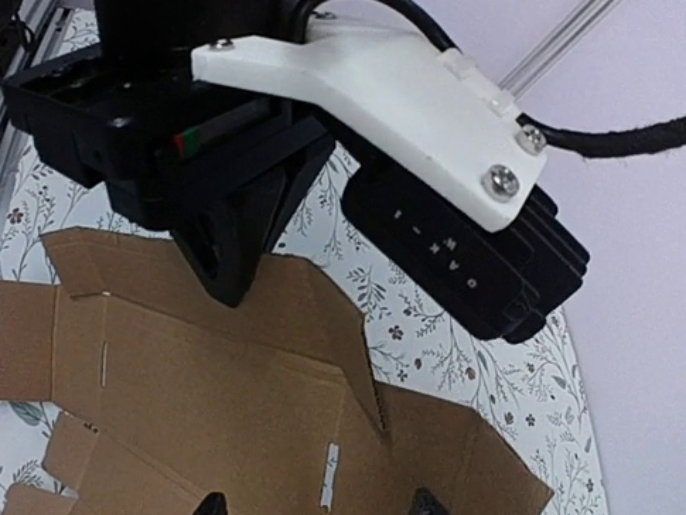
In the real scene, the creased panel located at <227, 409> and pixel <461, 377> are separated by 35.5 centimeters, point to point.
Comparing pixel <484, 184> and the creased panel located at <227, 409>, the smaller distance from the camera belongs to pixel <484, 184>.
The distance between the lens and pixel <443, 157> is 8.6 centimeters.
